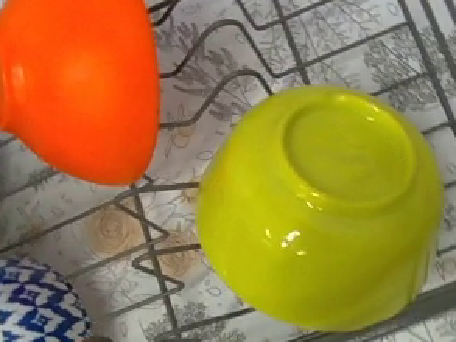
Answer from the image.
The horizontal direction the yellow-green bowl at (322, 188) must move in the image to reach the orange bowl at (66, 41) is left.
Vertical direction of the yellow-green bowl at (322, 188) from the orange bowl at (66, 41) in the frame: down
